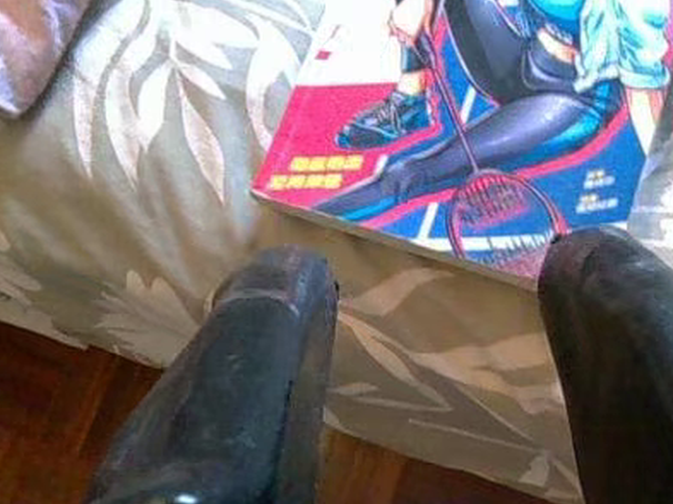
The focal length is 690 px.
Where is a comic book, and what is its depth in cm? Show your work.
Position in the image: (471, 115)
Endpoints: (325, 8), (658, 114)
Apparent span = √((658 - 325)² + (114 - 8)²) = 349 px
Physical span ≈ 14.5 cm
Distance = focal length × physical span / apparent span = 690 × 14.5 / 349 = 28.7 cm
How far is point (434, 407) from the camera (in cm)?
33.1
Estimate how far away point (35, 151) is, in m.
0.309
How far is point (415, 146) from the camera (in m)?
0.273
